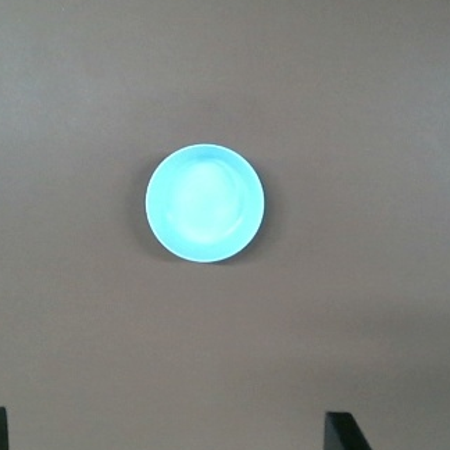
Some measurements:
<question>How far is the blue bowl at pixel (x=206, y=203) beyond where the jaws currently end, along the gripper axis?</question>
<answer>17 in.</answer>
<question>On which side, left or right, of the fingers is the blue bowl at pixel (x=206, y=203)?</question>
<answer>Right.</answer>
